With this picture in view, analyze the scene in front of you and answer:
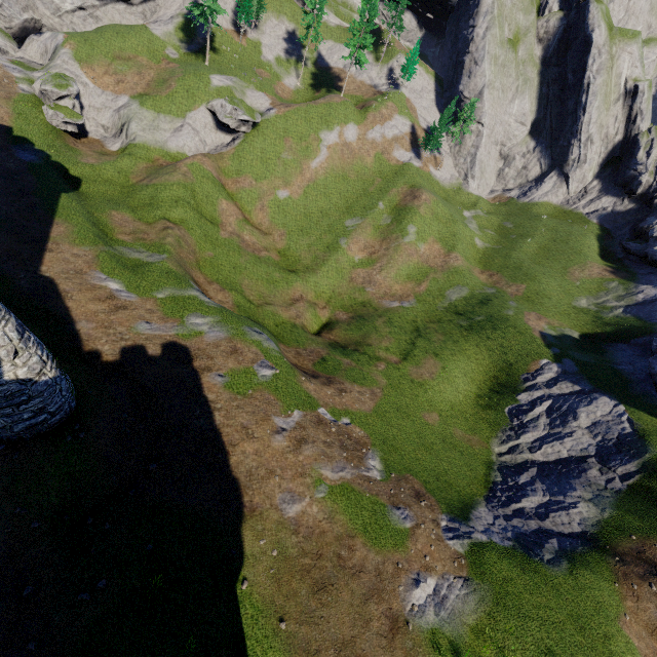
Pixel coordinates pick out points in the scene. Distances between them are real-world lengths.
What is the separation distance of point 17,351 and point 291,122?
2081 inches

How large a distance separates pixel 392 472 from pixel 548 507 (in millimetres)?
12206

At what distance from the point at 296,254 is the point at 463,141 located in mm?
43514

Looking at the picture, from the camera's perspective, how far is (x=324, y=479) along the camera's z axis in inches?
782

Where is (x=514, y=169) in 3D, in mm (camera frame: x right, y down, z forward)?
(37541, -31956, 66188)

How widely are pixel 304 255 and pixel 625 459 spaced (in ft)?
131

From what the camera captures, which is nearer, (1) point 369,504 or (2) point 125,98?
(1) point 369,504

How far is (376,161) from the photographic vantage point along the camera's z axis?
5756cm

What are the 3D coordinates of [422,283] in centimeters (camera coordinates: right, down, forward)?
(1352, -643, 4728)

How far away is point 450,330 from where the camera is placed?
41.2 m

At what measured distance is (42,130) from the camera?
37.9 meters

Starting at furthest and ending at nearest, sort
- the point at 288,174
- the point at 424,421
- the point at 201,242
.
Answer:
the point at 288,174, the point at 201,242, the point at 424,421

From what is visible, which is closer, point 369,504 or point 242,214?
point 369,504

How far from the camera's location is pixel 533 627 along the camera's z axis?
16641 millimetres

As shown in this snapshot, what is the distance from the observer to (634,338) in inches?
1563

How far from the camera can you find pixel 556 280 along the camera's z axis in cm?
4875

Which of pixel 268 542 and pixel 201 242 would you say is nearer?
pixel 268 542

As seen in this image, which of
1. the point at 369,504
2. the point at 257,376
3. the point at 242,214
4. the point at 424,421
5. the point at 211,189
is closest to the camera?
the point at 369,504

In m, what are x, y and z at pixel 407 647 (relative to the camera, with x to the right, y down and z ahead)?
(3.47, 14.09, 14.52)

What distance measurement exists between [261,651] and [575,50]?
90.6 metres

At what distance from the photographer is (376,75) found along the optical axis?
64062 millimetres

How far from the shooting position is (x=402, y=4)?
5884cm

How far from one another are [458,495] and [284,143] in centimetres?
5222
